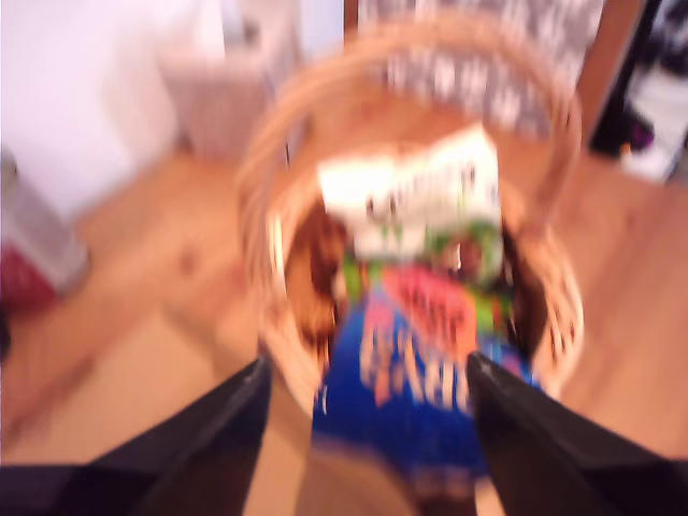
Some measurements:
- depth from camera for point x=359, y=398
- Its depth is about 21.1 cm.
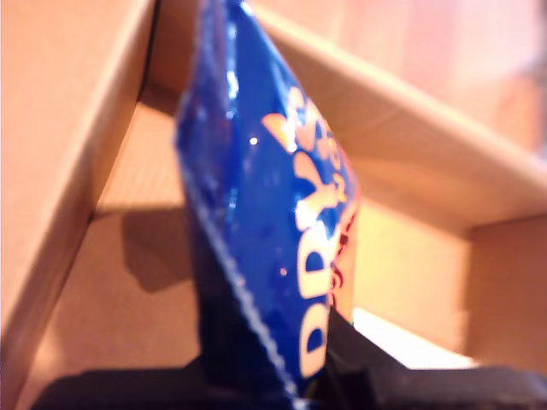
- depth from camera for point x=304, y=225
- Its depth is about 7.4 cm.
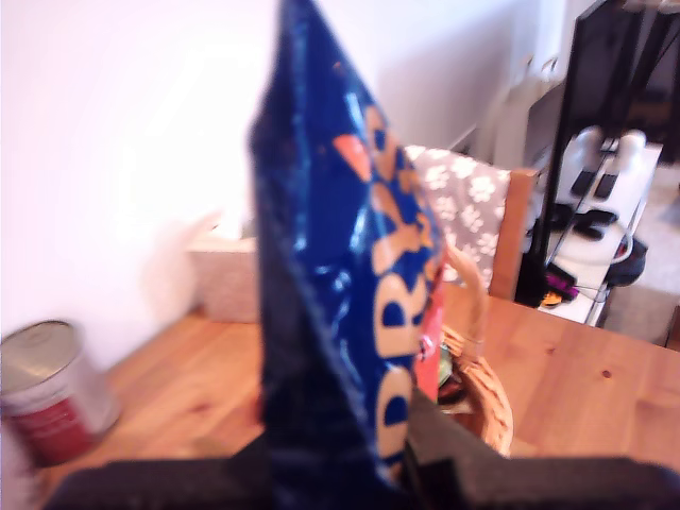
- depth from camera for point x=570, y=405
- Its depth is about 51.5 cm.
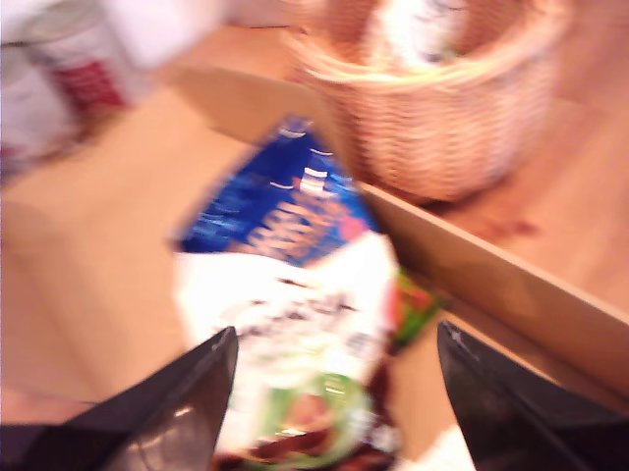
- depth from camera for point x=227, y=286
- Its depth is about 23.3 cm.
